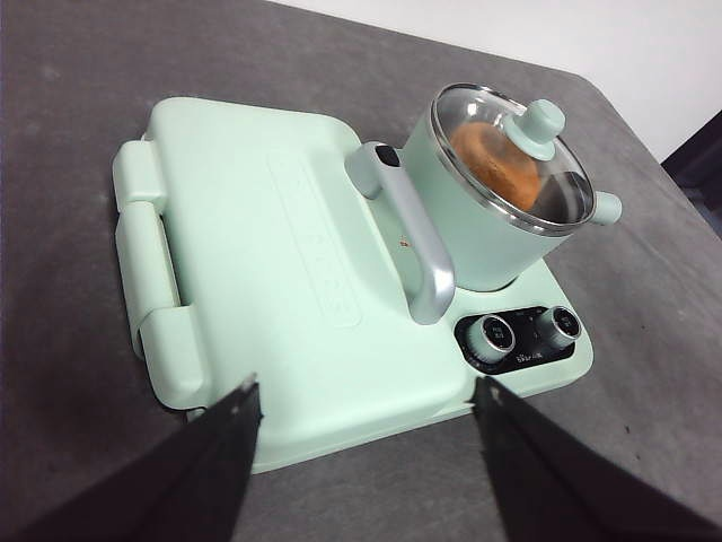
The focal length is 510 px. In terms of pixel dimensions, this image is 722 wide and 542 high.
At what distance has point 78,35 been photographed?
48.1 cm

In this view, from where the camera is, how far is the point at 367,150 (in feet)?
1.23

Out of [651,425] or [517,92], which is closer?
[651,425]

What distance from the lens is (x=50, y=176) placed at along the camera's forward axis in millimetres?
383

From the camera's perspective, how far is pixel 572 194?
44.6cm

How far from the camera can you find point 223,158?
13.77 inches

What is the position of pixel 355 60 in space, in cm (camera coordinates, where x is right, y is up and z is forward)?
(-1.8, 27.9, 67.9)

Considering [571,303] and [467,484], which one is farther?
[571,303]

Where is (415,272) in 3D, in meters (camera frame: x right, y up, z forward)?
(0.031, -0.001, 0.347)

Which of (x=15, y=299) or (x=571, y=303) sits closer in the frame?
(x=15, y=299)

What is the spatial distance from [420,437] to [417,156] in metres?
0.22

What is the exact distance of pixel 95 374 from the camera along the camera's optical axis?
320 mm

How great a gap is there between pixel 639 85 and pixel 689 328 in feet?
2.30

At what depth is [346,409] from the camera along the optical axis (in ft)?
0.93

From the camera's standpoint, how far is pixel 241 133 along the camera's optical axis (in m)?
0.37

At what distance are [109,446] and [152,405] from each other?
0.109 ft

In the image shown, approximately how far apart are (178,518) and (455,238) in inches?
13.05

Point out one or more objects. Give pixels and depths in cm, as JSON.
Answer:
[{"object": "lid", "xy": [513, 156], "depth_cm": 40.8}, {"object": "curved chrome handle", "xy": [414, 242], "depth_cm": 33.4}, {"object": "potato", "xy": [493, 164], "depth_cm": 41.3}]
